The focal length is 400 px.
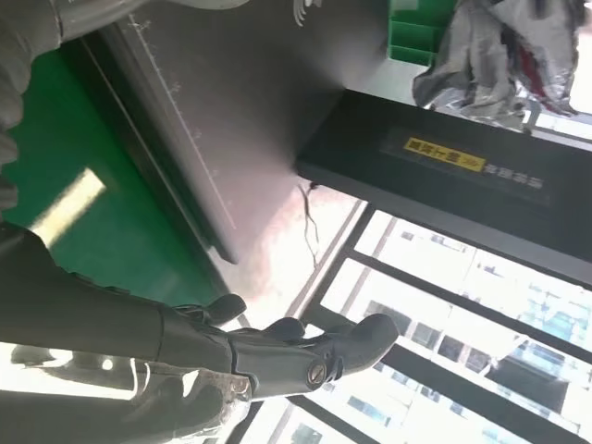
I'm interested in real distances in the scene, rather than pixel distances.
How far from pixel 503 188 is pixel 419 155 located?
0.336 ft

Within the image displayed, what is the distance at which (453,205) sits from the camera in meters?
0.452

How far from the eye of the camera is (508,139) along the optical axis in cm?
48.9

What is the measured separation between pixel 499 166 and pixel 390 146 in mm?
129

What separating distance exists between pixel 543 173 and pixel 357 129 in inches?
8.88

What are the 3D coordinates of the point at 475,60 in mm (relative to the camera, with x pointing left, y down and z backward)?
(-273, -245, -609)

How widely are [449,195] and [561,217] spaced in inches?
4.52

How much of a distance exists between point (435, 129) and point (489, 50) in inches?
7.83

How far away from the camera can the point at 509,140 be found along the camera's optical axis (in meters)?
0.489

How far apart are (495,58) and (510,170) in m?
0.233

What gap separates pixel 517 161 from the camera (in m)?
0.468

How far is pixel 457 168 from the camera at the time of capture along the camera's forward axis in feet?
1.563

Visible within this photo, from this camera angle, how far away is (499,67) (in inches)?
23.38

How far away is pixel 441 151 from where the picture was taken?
49.5 centimetres

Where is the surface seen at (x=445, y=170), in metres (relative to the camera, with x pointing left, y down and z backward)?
(-0.178, -0.061, -0.478)

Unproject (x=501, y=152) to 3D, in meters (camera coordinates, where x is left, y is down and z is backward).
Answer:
(-0.246, -0.083, -0.479)

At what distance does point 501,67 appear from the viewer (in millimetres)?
593

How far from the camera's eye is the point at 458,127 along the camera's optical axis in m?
0.512
